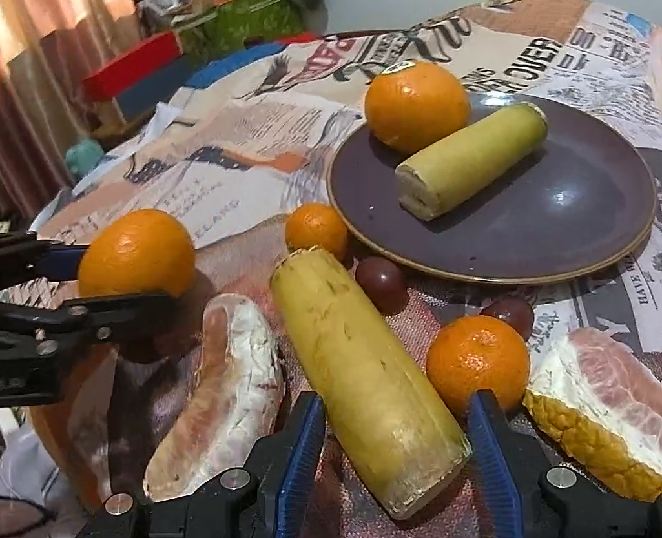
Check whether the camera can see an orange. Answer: yes
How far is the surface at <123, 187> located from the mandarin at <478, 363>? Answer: roughly 38.0 cm
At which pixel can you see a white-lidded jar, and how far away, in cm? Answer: white-lidded jar not found
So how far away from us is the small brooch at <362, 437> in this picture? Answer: not in this picture
